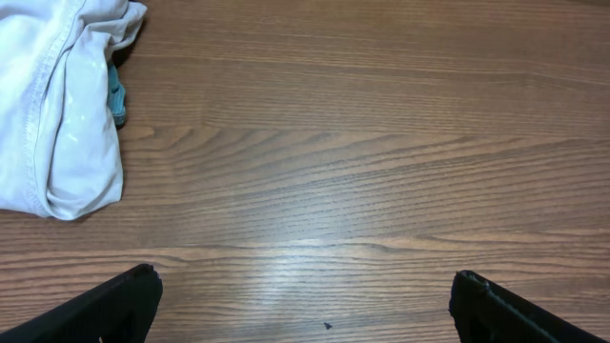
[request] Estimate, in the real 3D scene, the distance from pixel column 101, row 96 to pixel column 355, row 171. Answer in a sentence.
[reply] My estimate is 0.249 metres.
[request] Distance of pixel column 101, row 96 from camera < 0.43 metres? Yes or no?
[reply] yes
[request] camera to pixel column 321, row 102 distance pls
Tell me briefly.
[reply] Approximately 0.363 metres.
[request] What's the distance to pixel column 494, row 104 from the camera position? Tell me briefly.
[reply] Somewhere near 0.409 metres.
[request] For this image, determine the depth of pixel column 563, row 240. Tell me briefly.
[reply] 0.359 metres from the camera.
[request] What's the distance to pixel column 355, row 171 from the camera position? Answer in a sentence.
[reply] That's 0.341 metres.
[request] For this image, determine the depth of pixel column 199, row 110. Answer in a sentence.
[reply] It's 0.333 metres away.
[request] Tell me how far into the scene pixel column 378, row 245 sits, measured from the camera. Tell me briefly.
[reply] Estimated at 0.318 metres.
